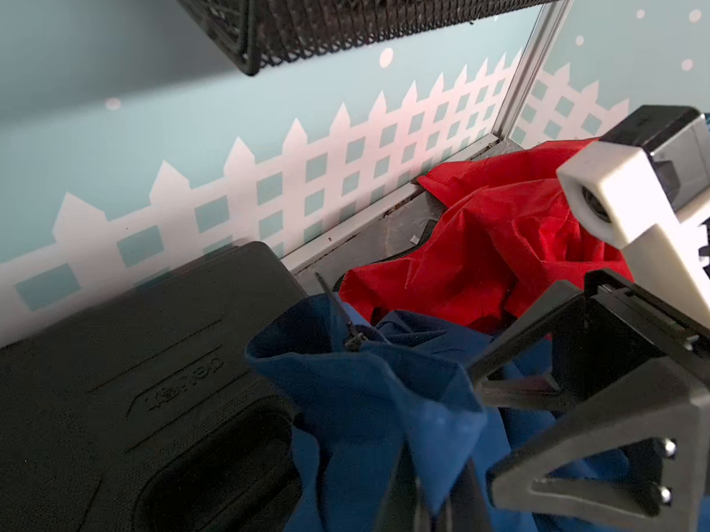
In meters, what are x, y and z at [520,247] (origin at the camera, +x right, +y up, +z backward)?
(0.145, 0.015, -0.323)

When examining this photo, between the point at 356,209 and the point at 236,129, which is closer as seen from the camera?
the point at 236,129

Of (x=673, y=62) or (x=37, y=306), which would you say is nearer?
(x=37, y=306)

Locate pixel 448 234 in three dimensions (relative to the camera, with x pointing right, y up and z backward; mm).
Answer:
(94, 29, -379)

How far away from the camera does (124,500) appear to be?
0.28 metres

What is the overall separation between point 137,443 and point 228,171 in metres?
0.20

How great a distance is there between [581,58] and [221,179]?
0.62 m

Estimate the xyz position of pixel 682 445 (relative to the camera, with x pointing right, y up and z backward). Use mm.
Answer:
(112, -58, -121)

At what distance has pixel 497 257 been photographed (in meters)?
0.38

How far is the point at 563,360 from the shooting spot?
7.59 inches

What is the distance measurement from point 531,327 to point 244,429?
0.23 meters

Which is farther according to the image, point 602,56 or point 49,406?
point 602,56

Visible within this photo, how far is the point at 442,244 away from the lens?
38.7cm

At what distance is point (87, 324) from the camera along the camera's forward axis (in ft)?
1.14

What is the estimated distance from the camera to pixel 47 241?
12.20 inches

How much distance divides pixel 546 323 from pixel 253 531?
0.803ft

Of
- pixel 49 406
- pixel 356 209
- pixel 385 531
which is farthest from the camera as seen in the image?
pixel 356 209

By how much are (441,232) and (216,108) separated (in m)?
0.22

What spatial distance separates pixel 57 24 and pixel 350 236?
356 millimetres

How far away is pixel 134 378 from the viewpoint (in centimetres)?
32.4

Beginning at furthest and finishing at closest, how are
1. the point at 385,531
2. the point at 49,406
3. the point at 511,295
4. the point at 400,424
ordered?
1. the point at 511,295
2. the point at 49,406
3. the point at 400,424
4. the point at 385,531

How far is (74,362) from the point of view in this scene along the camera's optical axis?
0.33 metres

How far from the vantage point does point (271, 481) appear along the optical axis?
1.039 ft
